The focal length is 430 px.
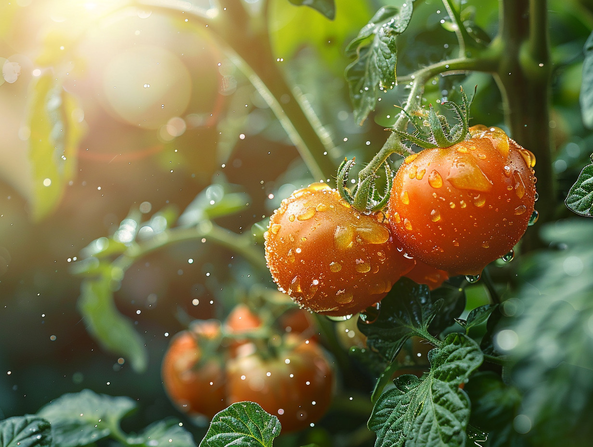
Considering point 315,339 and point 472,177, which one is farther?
point 315,339

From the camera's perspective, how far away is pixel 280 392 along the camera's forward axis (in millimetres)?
456

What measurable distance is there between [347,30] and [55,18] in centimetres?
31

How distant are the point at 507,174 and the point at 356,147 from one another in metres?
0.28

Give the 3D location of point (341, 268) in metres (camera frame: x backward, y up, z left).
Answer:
(-0.23, -0.02, -0.02)

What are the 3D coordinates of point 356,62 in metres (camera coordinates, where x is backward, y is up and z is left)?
(-0.28, 0.11, -0.04)

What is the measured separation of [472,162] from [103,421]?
1.33ft

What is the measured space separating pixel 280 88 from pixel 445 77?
135mm

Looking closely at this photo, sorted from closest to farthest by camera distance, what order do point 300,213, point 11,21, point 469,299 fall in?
point 300,213, point 469,299, point 11,21

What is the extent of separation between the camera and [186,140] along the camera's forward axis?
586 millimetres

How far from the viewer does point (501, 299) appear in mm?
286

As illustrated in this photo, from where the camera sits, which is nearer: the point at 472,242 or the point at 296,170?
the point at 472,242

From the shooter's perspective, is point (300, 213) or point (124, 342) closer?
point (300, 213)

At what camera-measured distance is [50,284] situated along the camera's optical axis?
64 centimetres

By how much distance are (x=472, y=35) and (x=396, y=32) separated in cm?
10

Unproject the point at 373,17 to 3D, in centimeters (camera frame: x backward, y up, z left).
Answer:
(-28, 13, -5)

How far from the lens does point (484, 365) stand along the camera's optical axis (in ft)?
0.80

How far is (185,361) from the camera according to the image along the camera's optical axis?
0.57m

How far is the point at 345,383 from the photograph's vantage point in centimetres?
47

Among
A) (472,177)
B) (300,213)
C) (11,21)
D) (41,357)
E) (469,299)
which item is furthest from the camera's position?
(41,357)

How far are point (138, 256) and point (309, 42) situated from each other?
1.19ft

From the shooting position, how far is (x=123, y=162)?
613mm

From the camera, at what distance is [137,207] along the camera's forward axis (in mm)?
614
